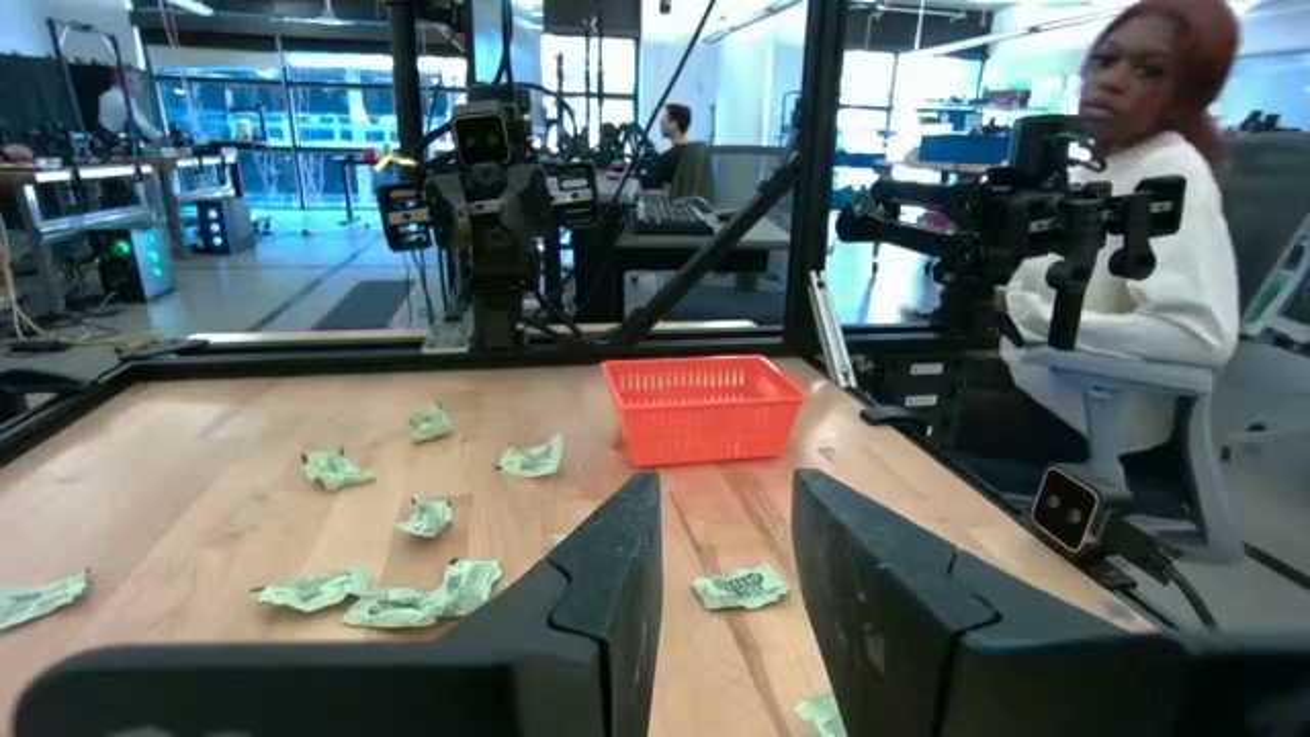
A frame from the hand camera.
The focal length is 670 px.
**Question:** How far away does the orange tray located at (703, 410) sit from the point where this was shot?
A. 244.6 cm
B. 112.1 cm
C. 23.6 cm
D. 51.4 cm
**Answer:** D. 51.4 cm

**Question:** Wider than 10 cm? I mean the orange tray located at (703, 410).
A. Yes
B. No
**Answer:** A. Yes

